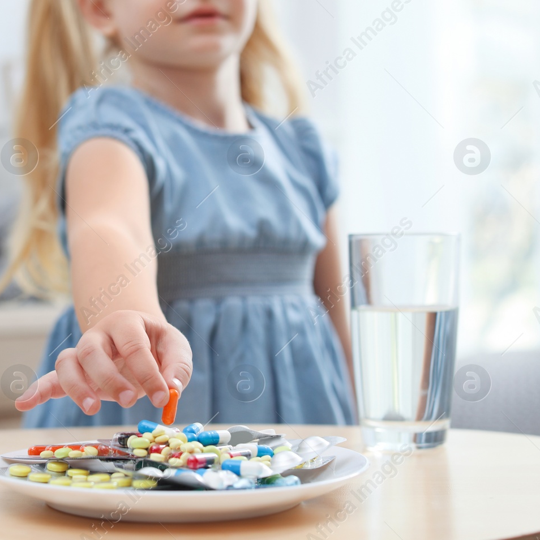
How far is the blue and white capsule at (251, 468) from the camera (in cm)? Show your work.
Opposite edges: (221, 468), (275, 473)
True size ≈ 3.2 cm
Size in the image = sqrt((275 - 221)^2 + (473 - 468)^2) = 54 px
Focal length ≈ 1980 px
Distance = focal length * true size / size in the image = 1980 * 3.2 / 54 = 117.3 cm
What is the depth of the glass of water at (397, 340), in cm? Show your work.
Opposite edges: (403, 234), (403, 448)
True size ≈ 14.5 cm
Size in the image = 448 - 234 = 214 px
Distance = focal length * true size / size in the image = 1980 * 14.5 / 214 = 134.2 cm
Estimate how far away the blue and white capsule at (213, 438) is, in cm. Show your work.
Opposite edges: (196, 438), (231, 437)
True size ≈ 2.1 cm
Size in the image = sqrt((231 - 196)^2 + (438 - 437)^2) = 35 px
Distance = focal length * true size / size in the image = 1980 * 2.1 / 35 = 118.8 cm
